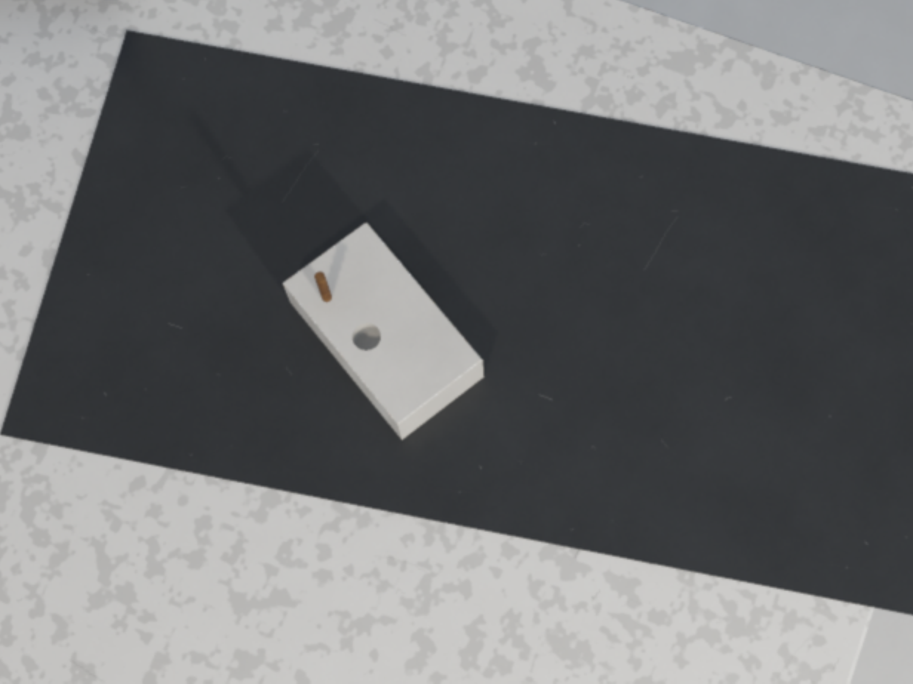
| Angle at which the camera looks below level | 72° |
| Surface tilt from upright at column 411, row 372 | 90° |
